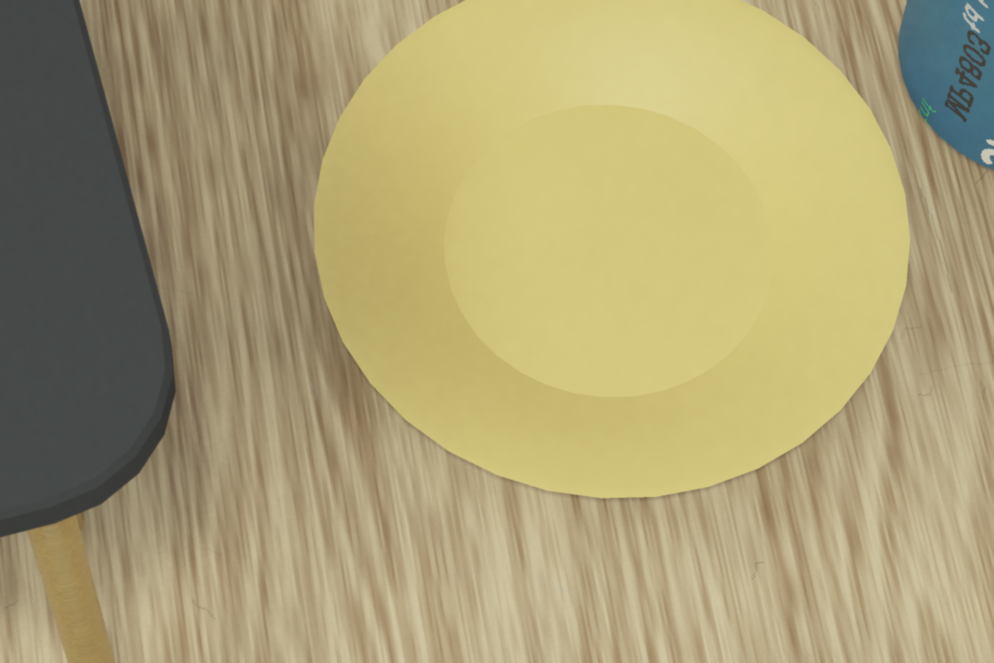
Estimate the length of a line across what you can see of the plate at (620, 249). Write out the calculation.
Physical size ≈ 15.4 cm
Edges: (314, 249), (908, 249)
Size in the image = 908 - 314 = 594 px
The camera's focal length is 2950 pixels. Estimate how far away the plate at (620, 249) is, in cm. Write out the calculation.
Depth = focal length · physical size / size in the image = 2950 · 15.4 / 594 = 76.5 cm
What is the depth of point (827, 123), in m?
0.787
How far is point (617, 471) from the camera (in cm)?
74.0
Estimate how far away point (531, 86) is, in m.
0.798
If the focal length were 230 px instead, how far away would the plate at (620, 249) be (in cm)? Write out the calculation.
Depth = focal length · physical size / size in the image = 230 · 15.4 / 594 = 6.0 cm
